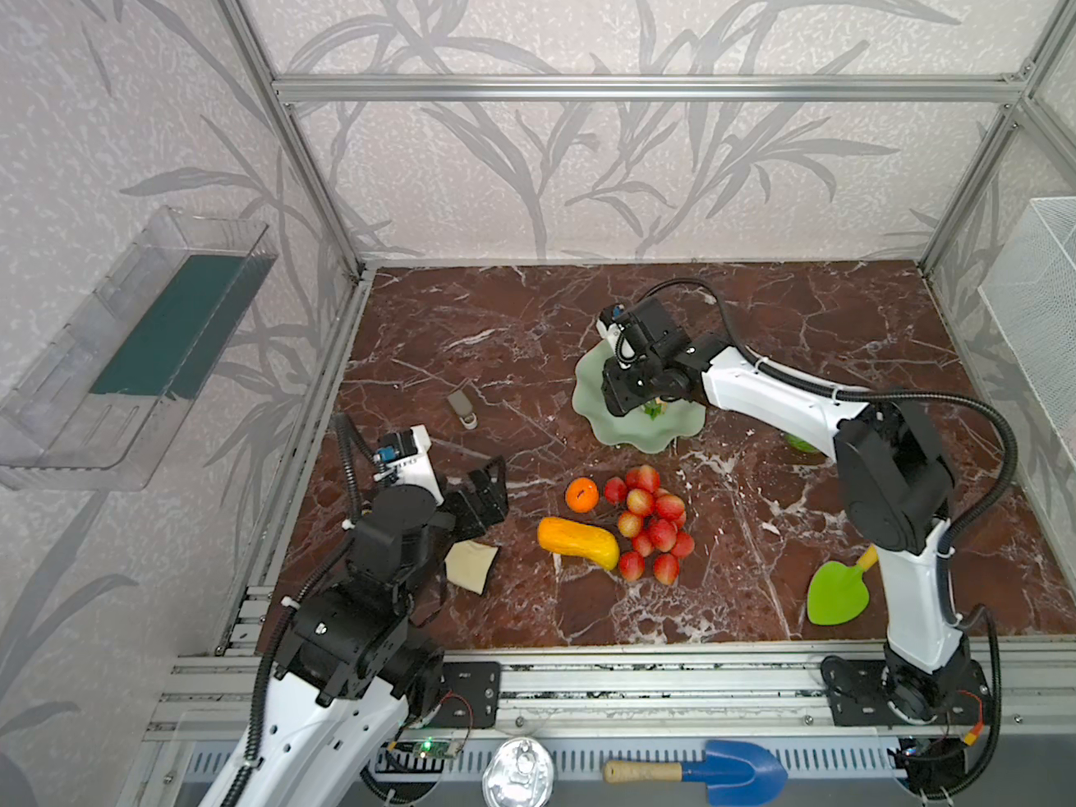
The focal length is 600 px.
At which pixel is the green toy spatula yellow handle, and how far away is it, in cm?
(839, 592), 83.6 cm
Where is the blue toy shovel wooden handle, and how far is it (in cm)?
(732, 774), 70.6 cm
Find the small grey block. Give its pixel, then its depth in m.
(462, 407), 0.986 m
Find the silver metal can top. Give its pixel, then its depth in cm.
(518, 772), 66.1 cm
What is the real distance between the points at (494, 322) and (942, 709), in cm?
87.6
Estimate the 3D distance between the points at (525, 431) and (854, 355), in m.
0.60
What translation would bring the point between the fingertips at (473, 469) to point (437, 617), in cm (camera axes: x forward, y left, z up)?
-14.3, 0.4, -11.6
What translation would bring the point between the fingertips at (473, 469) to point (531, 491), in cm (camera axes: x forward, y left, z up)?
16.8, -5.1, -7.5
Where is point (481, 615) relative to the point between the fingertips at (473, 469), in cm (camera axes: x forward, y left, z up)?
5.5, 0.2, -21.1
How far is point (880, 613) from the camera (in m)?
0.83
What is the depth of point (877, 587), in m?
0.84
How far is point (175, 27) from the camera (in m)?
0.78
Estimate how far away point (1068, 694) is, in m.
0.78
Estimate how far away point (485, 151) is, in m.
1.08
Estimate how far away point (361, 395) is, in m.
1.04
